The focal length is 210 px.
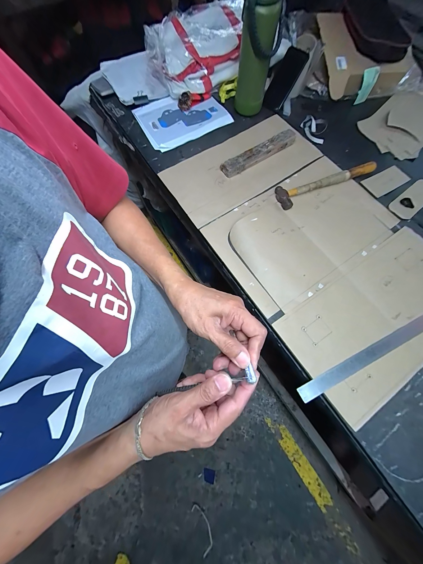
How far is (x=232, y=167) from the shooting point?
605 mm

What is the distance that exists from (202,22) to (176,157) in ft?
1.710

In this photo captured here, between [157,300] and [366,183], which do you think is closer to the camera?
[157,300]

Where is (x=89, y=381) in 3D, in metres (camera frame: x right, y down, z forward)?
(-0.127, 0.104, 0.216)

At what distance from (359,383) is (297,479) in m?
1.089

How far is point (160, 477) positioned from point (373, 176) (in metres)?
1.681

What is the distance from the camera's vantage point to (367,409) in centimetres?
43.7

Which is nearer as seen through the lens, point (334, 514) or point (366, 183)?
point (366, 183)

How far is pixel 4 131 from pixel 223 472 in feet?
5.083

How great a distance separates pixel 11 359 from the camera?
14.4 centimetres

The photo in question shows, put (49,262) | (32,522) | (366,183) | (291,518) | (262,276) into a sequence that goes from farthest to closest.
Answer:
(291,518), (366,183), (262,276), (32,522), (49,262)

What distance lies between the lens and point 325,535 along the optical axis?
1072 millimetres

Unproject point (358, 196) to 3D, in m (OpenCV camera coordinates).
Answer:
(0.430, -0.249, 0.602)

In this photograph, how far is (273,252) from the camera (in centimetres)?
53.4

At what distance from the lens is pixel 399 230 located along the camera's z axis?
1.861 feet

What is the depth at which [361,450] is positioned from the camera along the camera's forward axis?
42.9 cm

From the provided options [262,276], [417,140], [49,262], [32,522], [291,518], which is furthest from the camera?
[291,518]

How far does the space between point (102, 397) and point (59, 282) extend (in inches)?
5.38

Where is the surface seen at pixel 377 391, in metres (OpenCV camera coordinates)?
(0.361, 0.237, 0.449)

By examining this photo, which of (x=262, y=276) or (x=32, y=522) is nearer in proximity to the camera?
(x=32, y=522)

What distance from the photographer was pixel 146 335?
265 mm

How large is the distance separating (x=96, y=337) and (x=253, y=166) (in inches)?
25.60

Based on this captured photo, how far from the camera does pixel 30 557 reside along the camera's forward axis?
102.1 centimetres
